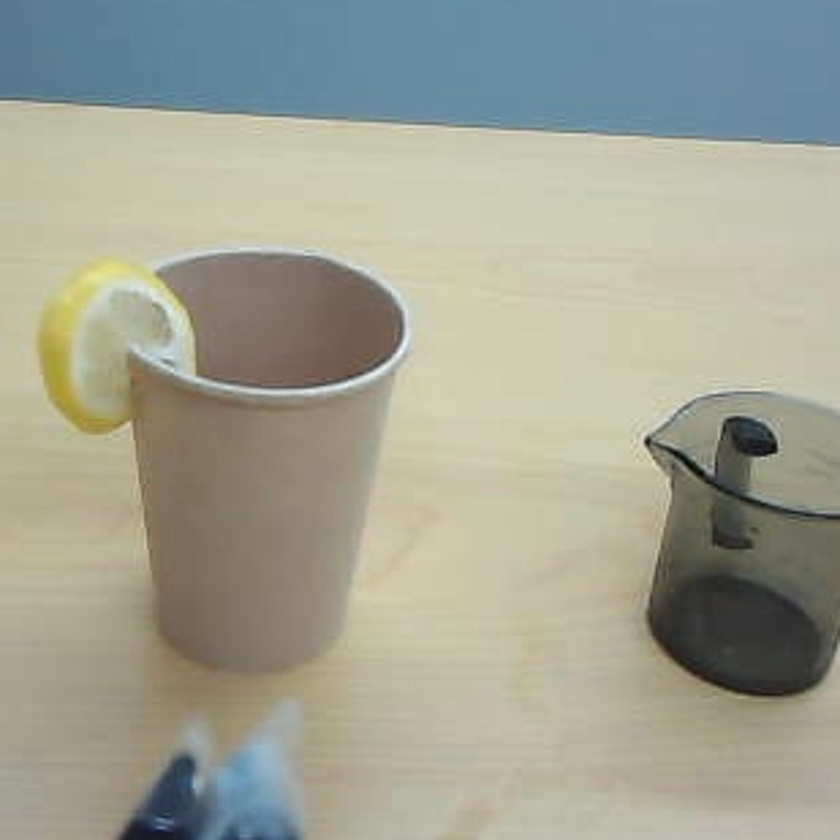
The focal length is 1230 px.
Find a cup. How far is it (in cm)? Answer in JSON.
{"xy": [259, 444], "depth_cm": 27.8}
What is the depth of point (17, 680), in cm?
31.7
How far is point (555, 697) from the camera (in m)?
0.32
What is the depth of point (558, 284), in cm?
54.3
